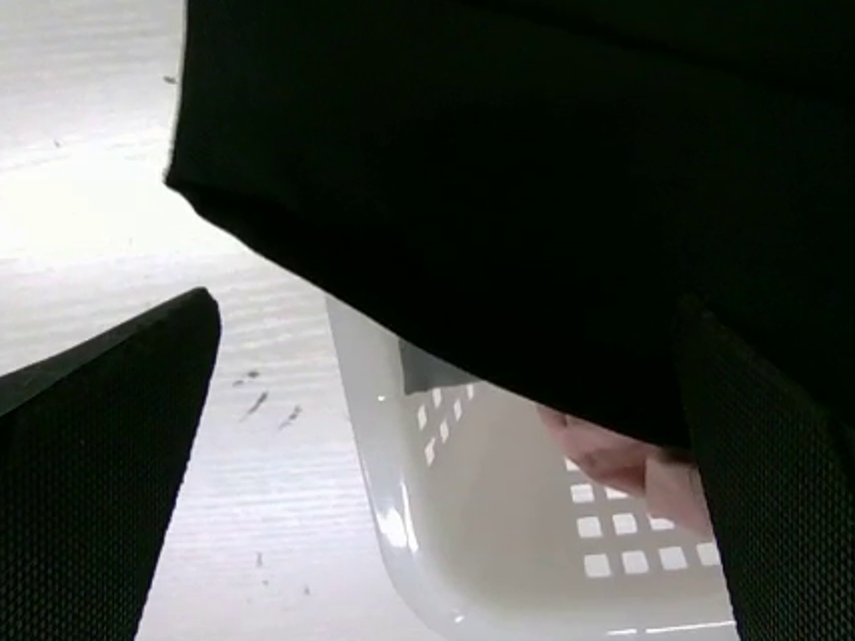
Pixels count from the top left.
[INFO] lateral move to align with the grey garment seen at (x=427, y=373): left by 0.6cm
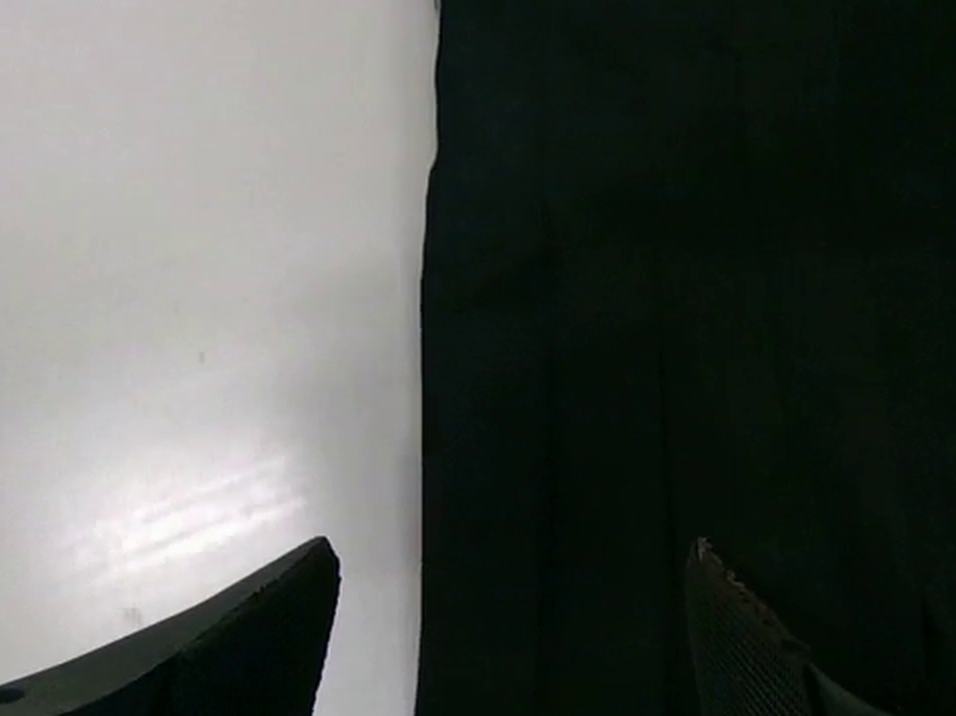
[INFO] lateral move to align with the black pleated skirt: right by 11.4cm
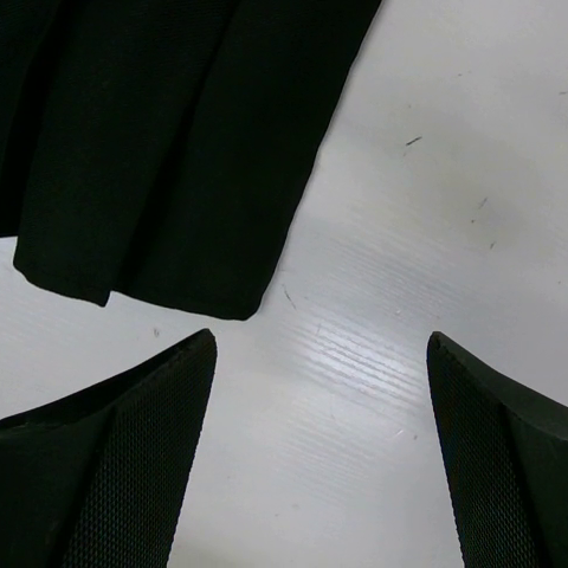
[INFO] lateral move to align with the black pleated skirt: left by 7.3cm
